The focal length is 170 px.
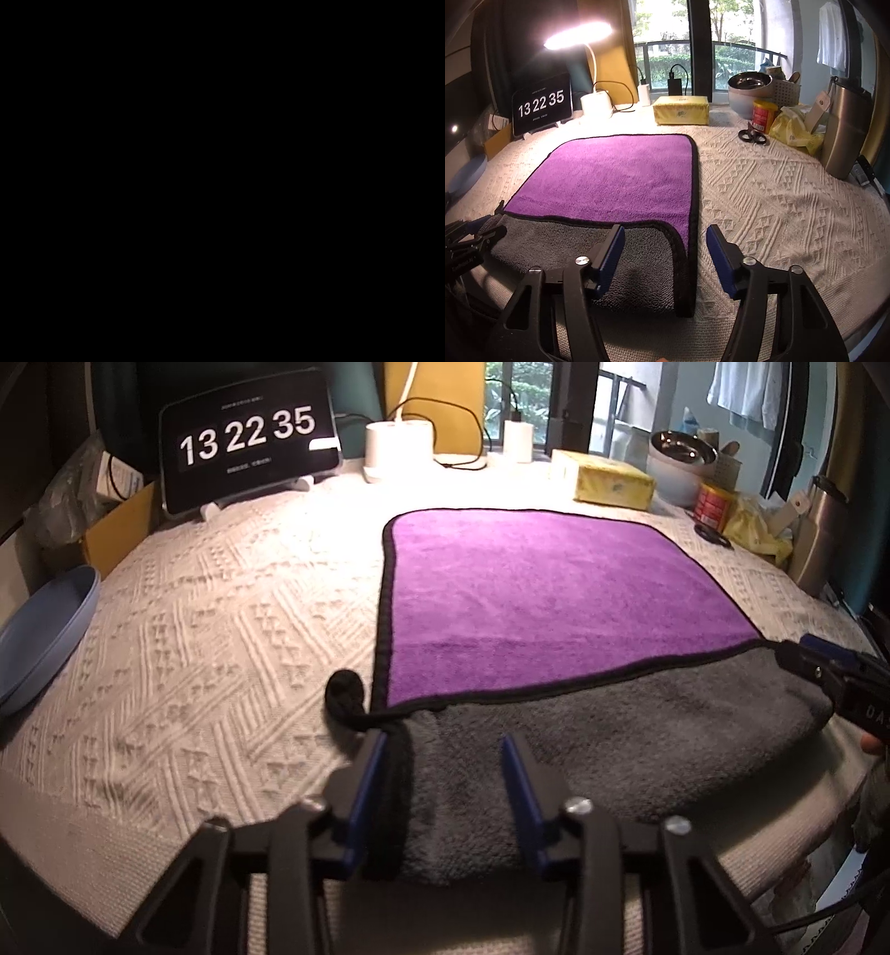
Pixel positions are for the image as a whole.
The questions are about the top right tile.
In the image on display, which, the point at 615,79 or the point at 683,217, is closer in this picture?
the point at 683,217

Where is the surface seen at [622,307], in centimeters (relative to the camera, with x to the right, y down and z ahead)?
(-2.7, 8.0, 8.6)

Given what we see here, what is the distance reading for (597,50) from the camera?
35.5 centimetres

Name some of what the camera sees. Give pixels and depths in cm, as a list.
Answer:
- white knitted tablecloth (779,200): 17.1 cm

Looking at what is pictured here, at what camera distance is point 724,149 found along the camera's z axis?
0.27 meters

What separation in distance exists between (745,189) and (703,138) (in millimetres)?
146

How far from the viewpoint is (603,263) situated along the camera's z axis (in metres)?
0.07

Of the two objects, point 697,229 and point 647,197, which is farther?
point 647,197

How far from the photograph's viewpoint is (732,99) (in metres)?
0.37

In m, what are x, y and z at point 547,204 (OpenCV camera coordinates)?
(-0.159, 0.030, 0.193)

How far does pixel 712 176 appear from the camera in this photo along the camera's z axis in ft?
0.72

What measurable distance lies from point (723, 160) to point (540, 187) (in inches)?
11.59

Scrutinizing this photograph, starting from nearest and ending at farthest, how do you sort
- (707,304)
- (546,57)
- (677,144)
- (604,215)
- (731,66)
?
1. (707,304)
2. (604,215)
3. (677,144)
4. (546,57)
5. (731,66)

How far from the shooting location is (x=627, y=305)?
8.7cm

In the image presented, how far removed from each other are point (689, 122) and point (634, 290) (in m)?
0.34

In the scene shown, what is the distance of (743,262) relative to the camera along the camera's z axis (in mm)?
71

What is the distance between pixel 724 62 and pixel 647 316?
2.44m

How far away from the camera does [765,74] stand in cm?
31.6
